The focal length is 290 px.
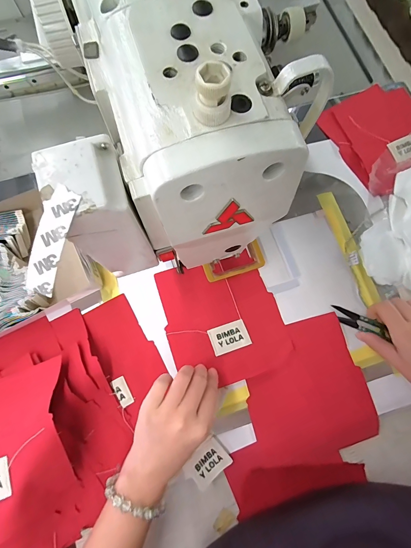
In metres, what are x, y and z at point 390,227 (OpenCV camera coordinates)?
(0.265, -0.067, 0.413)

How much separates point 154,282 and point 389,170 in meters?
0.369

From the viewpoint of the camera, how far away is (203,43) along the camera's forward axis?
0.166 metres

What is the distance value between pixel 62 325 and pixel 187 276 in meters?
0.177

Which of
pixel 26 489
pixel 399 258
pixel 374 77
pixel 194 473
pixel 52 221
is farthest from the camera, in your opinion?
pixel 374 77

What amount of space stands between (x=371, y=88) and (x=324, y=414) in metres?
0.513

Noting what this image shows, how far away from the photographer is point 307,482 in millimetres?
355

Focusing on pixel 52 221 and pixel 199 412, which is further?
pixel 199 412

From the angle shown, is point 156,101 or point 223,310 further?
point 223,310

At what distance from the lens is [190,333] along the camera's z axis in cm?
37.1

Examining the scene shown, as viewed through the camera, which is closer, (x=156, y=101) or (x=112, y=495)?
(x=156, y=101)

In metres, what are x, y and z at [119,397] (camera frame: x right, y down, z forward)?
(-0.105, 0.151, 0.353)

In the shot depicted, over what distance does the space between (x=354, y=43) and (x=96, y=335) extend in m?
0.667

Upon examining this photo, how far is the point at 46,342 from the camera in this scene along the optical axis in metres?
0.371

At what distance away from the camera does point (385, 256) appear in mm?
410

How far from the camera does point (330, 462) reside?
0.361 meters

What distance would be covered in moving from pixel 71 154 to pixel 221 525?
1.378 ft

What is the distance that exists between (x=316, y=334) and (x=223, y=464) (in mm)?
195

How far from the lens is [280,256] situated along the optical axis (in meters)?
0.409

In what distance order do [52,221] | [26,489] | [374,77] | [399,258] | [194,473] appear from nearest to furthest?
[52,221], [26,489], [194,473], [399,258], [374,77]

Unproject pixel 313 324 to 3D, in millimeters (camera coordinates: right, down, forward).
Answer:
(145, 67, 384)

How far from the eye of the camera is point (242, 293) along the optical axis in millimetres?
386

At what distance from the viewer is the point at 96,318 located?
383 millimetres
